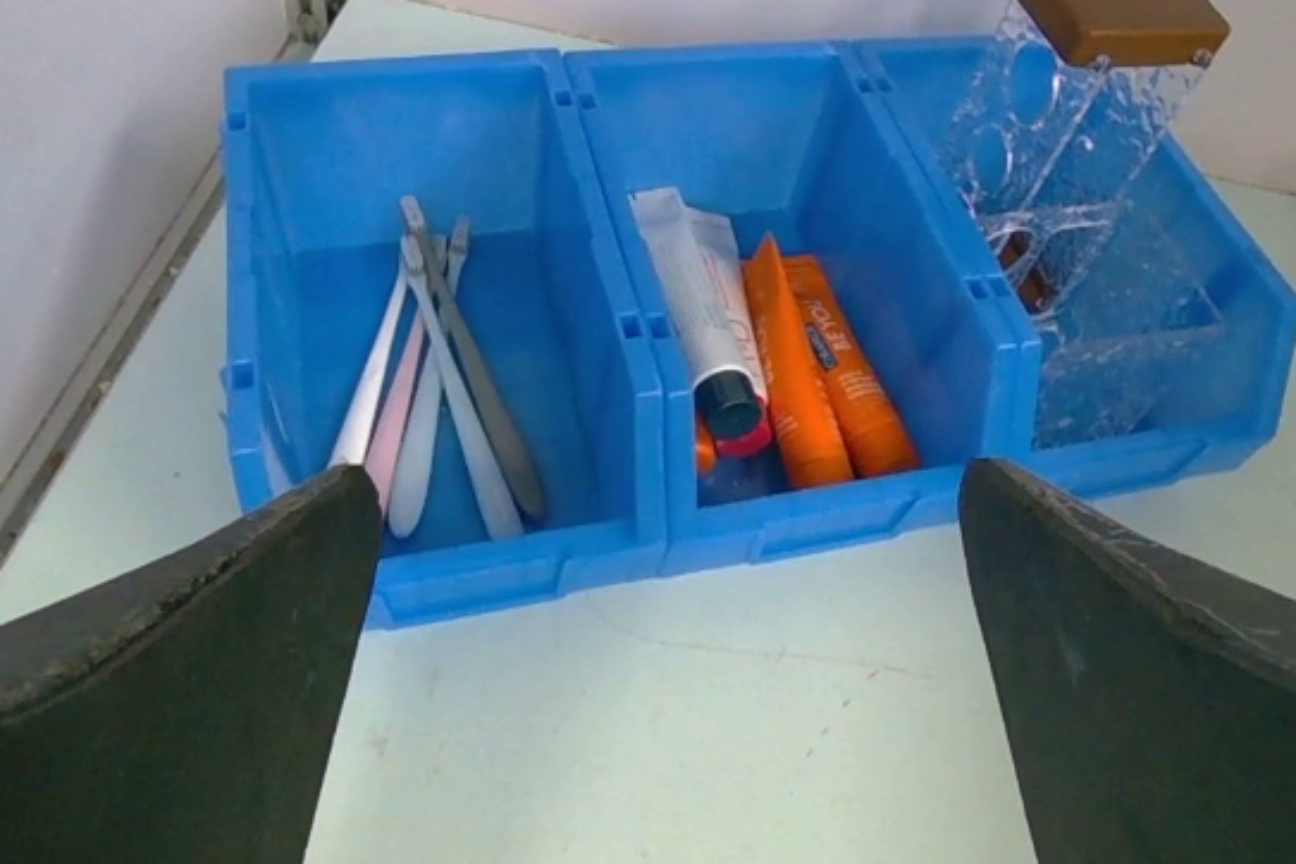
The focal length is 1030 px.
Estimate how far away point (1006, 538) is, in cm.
12.8
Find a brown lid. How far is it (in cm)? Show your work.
Location: (1113, 3)
Edge pixels: (1025, 9), (1213, 9)
Span in pixels = 1213 - 1025 = 188 px
Real span: about 8.1 cm
Depth = focal length * real span / span in pixels = 1030 * 8.1 / 188 = 44.4 cm
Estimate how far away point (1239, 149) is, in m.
0.70
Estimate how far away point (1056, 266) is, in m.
0.56
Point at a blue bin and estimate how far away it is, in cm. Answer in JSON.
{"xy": [454, 130], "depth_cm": 50.5}
